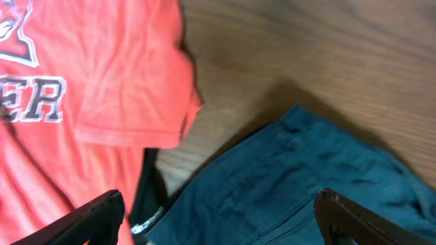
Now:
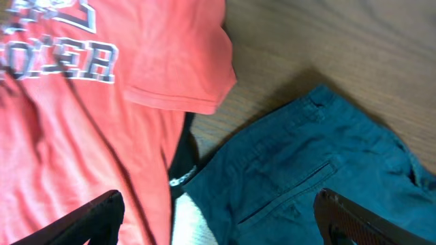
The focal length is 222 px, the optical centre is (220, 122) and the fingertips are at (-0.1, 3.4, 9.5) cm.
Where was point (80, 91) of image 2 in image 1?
[22, 135]
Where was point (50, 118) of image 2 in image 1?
out of view
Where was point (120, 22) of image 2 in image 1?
[64, 53]
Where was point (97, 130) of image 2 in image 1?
[44, 176]
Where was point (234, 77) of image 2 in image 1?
[198, 102]
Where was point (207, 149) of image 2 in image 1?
[176, 185]
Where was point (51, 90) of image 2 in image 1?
out of view
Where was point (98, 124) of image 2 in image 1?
[45, 170]
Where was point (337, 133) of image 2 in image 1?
[320, 161]
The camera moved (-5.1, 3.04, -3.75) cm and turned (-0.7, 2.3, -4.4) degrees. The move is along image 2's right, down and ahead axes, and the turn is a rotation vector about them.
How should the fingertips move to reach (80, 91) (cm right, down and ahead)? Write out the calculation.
In image 1: (22, 135)
Lens distortion: small
With the camera's turn undone = (22, 135) rotated by (0.7, -2.3, 4.4) degrees = (5, 117)
Shift in x = 5 − 80 = -75 px
Pixels from centre = 5 − 220 = -215 px
Depth = (focal length × move right − pixels from centre × move ahead) / shift = (222 × (-5.1) − (-215) × (-3.75)) / (-75) = (-1132.2 − 806.25) / (-75) = -1938.45 / (-75) = 25.8 cm
Right of the camera ≈ -16.4 cm
Down from the camera ≈ -3.7 cm
Offset = (right, down, depth) − fingertips = (-16.4, -3.7, 25.8) − (-0.1, 3.4, 9.5) = (-16.3, -7.1, 16.3) cm
Between the fingers? no
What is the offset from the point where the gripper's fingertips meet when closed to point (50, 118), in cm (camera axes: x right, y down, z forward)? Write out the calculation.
In image 1: out of view, so can't triangulate
Estimated depth ≈ 26.6 cm
Right of the camera ≈ -20.7 cm
Down from the camera ≈ -0.5 cm
Offset = (right, down, depth) − fingertips = (-20.7, -0.5, 26.6) − (-0.1, 3.4, 9.5) = (-20.6, -3.9, 17.1) cm
Between the fingers? no
